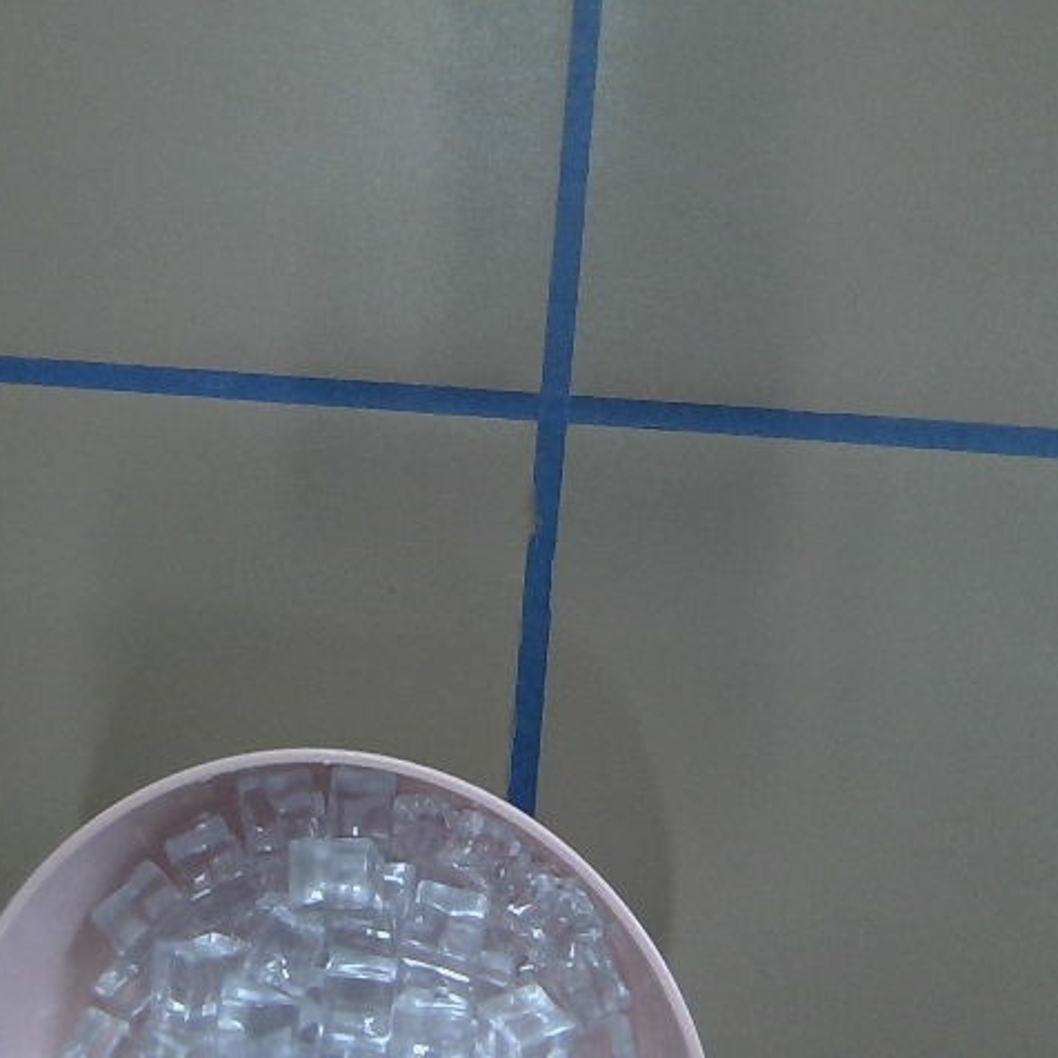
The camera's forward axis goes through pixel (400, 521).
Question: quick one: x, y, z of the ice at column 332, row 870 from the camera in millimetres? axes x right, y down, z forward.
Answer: -19, 100, 293

